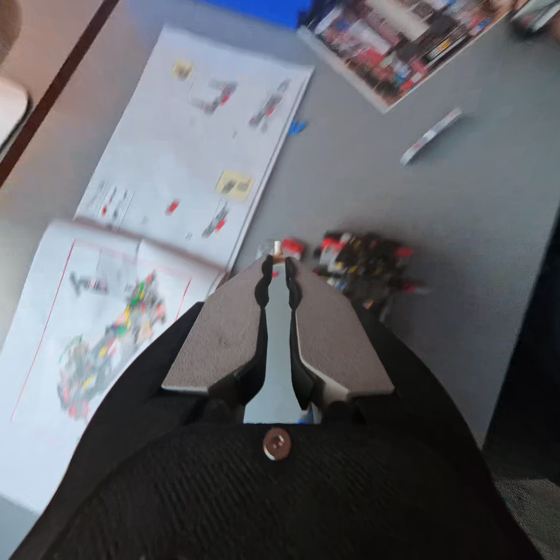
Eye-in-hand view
Question: Estimate how far from the lens the chassis at <366, 266> is. Report lengths in inches. Just the number.
Answer: 7

Question: Estimate how far from the lens the point at <5, 301> is. Report lengths in inches. Just the number.
Answer: 10

Question: Estimate how far from the lens the booklet at <187, 151> is. Report lengths in inches. Just the number.
Answer: 11

Question: Estimate how far from the lens the sticker sheet at <443, 47> is. Report lengths in inches. Just the number.
Answer: 11

Question: Estimate how far from the lens the point at <383, 320> is. Report lengths in inches. Just the number.
Answer: 9

Question: Estimate how far from the lens the point at <95, 229> is. Report lengths in inches. Just the number.
Answer: 10

Question: Estimate depth: the point at <503, 215>. Report lengths in inches. Just the number.
Answer: 9

Question: The point at <152, 344> — depth (inches)? Just the number.
Answer: 3

